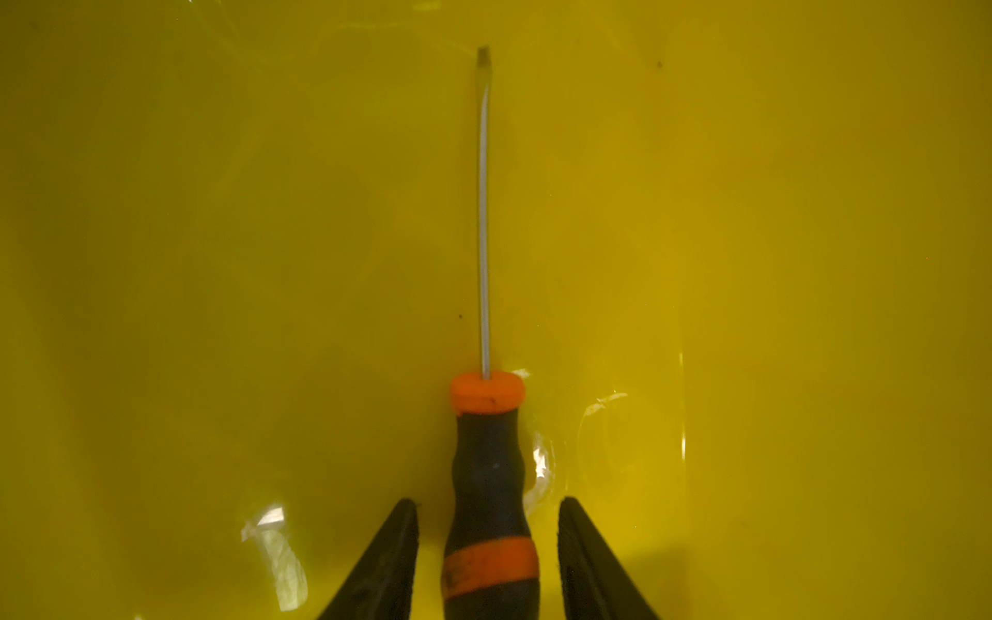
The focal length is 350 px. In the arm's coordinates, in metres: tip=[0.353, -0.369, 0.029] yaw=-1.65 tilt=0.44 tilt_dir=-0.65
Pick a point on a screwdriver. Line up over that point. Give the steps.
Screwdriver: pixel (491, 586)
Where the gripper would land: (486, 515)
Error right in the image ~ -0.002 m
Error up in the image ~ -0.007 m
Image right, in the arm's axes = (cos(yaw), sin(yaw)) = (cos(-1.65), sin(-1.65)) = (-0.079, -0.997)
Image up, in the arm's axes = (-sin(yaw), cos(yaw)) = (0.997, -0.079)
Move = error right * image right + error up * image up = -0.002 * (-0.079, -0.997) + (-0.007) * (0.997, -0.079) = (-0.007, 0.003) m
New position = tip + move = (0.353, -0.369) + (-0.007, 0.003) = (0.346, -0.366) m
Distance to move = sqrt((-0.007)**2 + 0.003**2) = 0.008 m
Lined up already (within 0.02 m)? 0.008 < 0.02, so yes
